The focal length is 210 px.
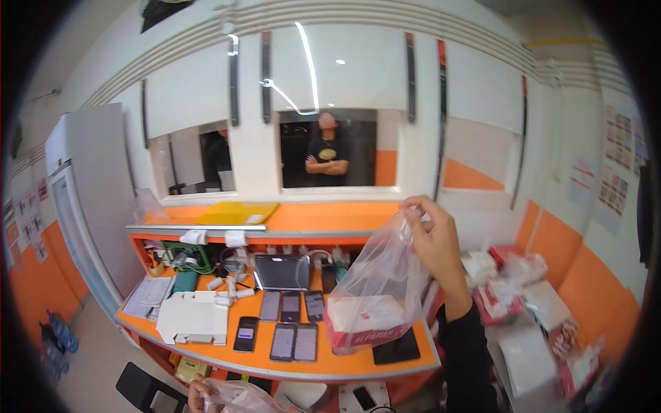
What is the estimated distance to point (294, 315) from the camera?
76.3cm

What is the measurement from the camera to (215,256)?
934 mm

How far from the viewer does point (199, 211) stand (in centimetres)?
86.2

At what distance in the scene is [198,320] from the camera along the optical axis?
66.8 cm

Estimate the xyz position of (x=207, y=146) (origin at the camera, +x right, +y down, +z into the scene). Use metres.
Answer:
(-0.892, -0.491, 1.309)

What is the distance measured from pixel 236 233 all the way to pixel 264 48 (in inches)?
32.59

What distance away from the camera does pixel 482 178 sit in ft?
4.11

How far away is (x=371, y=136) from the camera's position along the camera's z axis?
2.45 metres

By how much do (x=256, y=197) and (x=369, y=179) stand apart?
192.9 cm

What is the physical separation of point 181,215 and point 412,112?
45.86 inches

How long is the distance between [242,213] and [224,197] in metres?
0.23

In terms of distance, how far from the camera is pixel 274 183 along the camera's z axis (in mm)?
953

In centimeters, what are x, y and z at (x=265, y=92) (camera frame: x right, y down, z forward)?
(-29.0, -54.2, 80.9)

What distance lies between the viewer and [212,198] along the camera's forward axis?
98.9cm

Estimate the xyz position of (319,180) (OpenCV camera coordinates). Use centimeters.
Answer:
(-11.7, -35.7, 228.5)

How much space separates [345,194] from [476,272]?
0.70 meters

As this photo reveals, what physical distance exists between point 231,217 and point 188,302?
1.478 ft

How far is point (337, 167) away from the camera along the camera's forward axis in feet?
6.36
